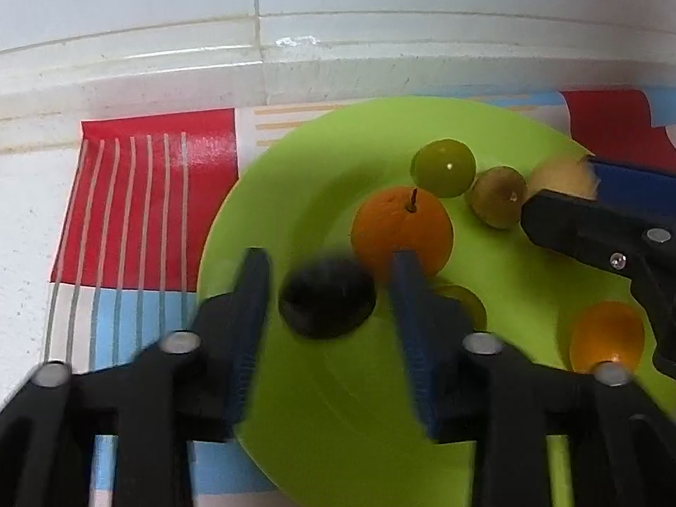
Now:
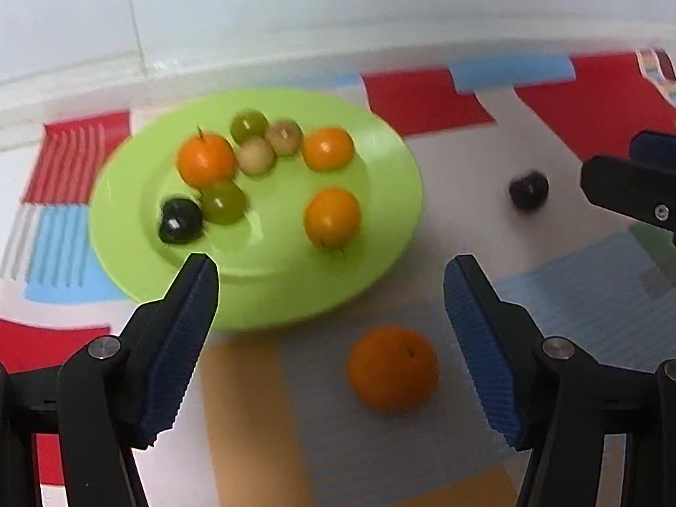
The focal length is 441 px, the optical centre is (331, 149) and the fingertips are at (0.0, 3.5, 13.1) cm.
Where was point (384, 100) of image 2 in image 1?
[586, 130]
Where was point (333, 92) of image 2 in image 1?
[532, 112]
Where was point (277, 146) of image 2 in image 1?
[497, 211]
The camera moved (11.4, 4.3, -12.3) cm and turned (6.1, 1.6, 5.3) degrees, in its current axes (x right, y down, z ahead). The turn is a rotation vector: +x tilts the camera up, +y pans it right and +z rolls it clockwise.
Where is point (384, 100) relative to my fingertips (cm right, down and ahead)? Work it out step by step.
Same point in image 1: (586, 130)
Lens distortion: too large to triangulate
Depth: about 38.0 cm
Right of the camera = (x - centre x) * depth / focal length = (384 - 331) * 38.0 / 441 = 4.6 cm
Down from the camera = (y - centre y) * depth / focal length = (100 - 149) * 38.0 / 441 = -4.2 cm
From the fingertips = (right, down, depth) - fingertips = (4.6, -4.2, 38.0) - (0.0, 3.5, 13.1) = (4.6, -7.7, 24.9) cm
Between the fingers? no
